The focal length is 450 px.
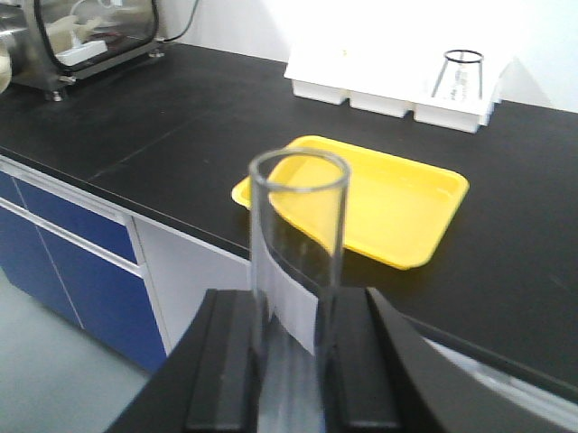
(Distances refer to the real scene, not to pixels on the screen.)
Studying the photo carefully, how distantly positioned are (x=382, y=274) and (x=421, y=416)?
0.567 m

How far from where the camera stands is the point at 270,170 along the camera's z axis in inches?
3.44

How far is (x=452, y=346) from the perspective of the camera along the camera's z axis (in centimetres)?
54.4

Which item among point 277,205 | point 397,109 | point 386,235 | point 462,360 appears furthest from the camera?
point 397,109

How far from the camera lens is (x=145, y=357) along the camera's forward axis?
123.4 cm

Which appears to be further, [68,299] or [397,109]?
[68,299]

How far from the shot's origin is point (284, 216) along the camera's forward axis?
101 mm

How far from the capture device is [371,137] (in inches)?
37.44

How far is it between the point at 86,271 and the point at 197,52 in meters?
0.767

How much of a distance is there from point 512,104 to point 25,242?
1307mm

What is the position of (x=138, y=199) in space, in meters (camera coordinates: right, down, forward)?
(-0.264, -0.004, 0.791)

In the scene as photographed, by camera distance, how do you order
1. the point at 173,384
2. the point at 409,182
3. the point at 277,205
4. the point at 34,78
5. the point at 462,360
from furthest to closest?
1. the point at 34,78
2. the point at 409,182
3. the point at 462,360
4. the point at 277,205
5. the point at 173,384

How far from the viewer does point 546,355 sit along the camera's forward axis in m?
0.513

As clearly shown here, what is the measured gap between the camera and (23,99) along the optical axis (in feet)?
3.838

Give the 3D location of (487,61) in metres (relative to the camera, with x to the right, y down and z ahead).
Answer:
(0.464, -0.327, 1.047)

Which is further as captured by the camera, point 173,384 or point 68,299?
point 68,299

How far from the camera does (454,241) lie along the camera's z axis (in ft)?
2.216

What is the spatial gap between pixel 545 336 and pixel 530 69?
718mm

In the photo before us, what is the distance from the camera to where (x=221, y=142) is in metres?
0.950

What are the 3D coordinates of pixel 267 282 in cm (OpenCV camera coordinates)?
(-0.5, 2.0, 11.0)

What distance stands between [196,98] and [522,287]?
858 millimetres

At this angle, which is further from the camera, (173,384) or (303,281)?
(303,281)

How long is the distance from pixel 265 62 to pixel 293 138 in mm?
503
